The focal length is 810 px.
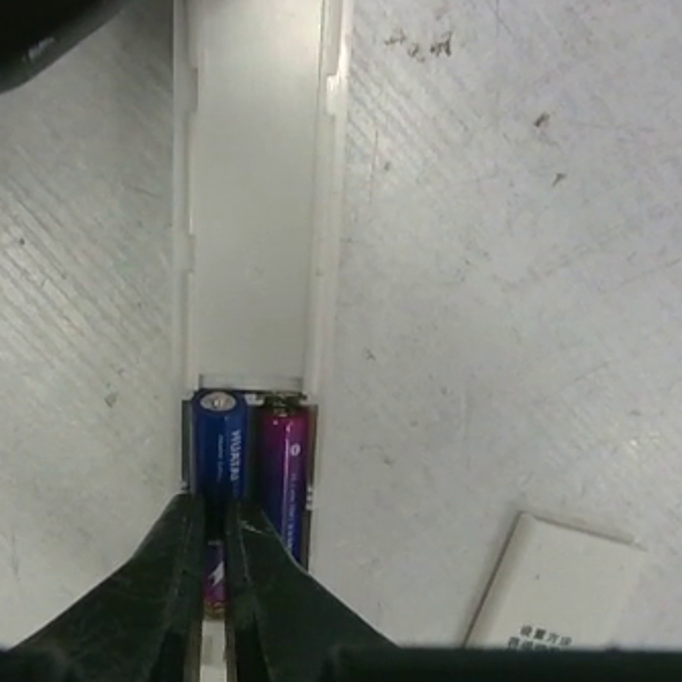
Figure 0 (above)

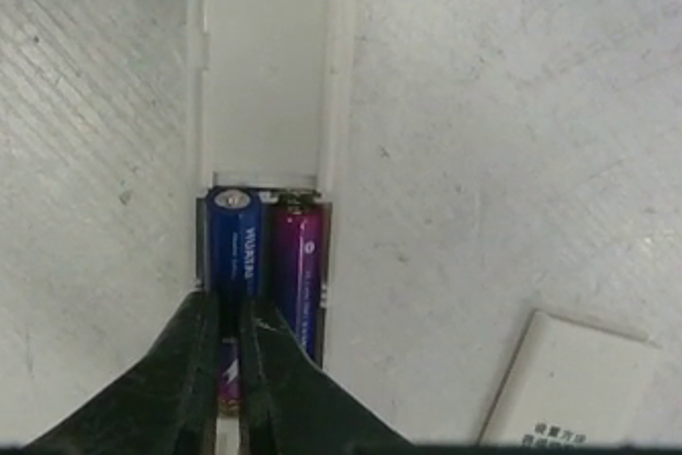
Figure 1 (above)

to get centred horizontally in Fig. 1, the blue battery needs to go right.
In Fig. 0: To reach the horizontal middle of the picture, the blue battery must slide right.
